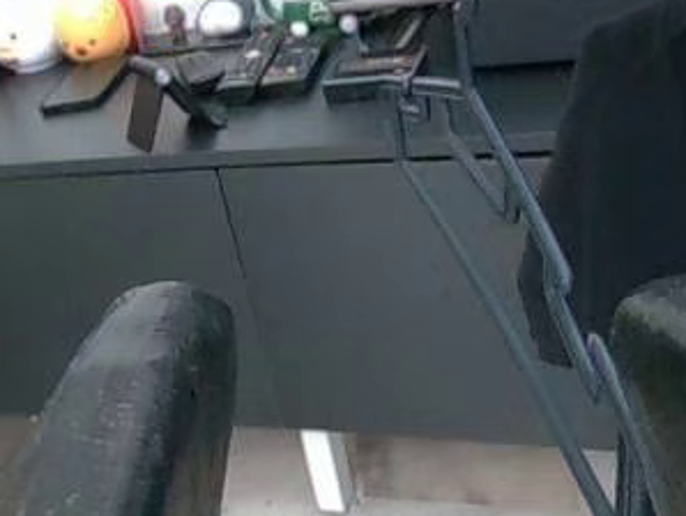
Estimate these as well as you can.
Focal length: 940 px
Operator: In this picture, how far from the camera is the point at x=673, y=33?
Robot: The point at x=673, y=33 sits about 13.4 inches away.
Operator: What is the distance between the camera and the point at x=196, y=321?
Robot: It's about 3.4 inches away.
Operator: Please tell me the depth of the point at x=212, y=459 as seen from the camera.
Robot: Depth: 3.4 inches.
